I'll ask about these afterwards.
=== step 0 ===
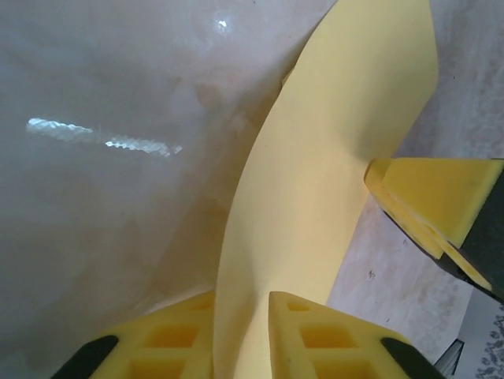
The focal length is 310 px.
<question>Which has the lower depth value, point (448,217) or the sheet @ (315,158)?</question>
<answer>Point (448,217).</answer>
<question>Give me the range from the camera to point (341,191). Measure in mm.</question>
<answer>150 mm from the camera.</answer>
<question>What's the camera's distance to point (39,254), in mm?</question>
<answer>Estimated at 70 mm.</answer>
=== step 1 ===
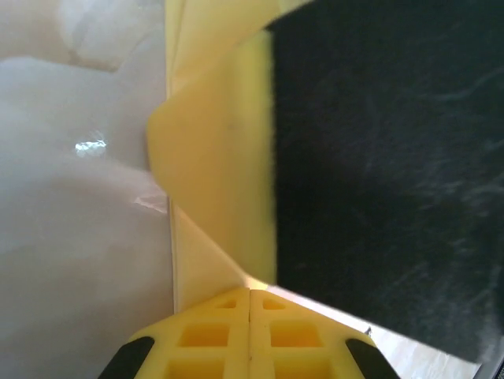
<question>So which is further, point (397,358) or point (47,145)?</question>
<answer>It's point (397,358).</answer>
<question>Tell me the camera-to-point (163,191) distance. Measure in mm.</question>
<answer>That's 75 mm.</answer>
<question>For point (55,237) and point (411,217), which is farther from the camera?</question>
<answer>Point (55,237) is further.</answer>
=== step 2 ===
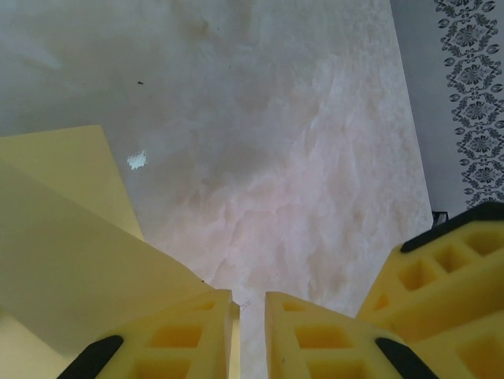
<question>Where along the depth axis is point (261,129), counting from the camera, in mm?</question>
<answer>Roughly 195 mm from the viewpoint.</answer>
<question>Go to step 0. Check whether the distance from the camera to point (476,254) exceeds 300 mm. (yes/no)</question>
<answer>no</answer>
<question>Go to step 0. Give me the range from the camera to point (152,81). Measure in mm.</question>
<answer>It's roughly 78 mm from the lens.</answer>
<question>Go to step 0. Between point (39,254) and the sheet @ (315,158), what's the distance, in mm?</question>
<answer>100 mm</answer>
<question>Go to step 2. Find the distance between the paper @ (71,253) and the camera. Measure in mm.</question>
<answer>The camera is 111 mm from the paper @ (71,253).</answer>
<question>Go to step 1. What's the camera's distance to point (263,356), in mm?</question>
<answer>Its depth is about 58 mm.</answer>
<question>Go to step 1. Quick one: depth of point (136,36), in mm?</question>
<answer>67 mm, roughly.</answer>
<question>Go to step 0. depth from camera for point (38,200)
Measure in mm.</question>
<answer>Close to 68 mm.</answer>
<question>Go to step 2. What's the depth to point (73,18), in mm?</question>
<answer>It's about 116 mm away.</answer>
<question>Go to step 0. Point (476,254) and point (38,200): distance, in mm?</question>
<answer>Approximately 132 mm.</answer>
